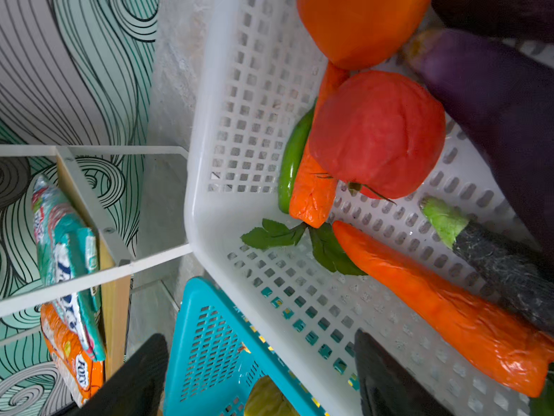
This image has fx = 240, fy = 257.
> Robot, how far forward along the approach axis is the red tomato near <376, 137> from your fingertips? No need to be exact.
Approx. 63 mm
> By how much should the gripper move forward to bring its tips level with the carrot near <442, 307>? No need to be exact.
Approx. 43 mm
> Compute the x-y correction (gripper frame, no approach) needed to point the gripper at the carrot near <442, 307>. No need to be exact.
114 mm to the right, 28 mm down
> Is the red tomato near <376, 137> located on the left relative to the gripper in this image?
No
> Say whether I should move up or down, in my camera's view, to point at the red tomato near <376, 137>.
Up
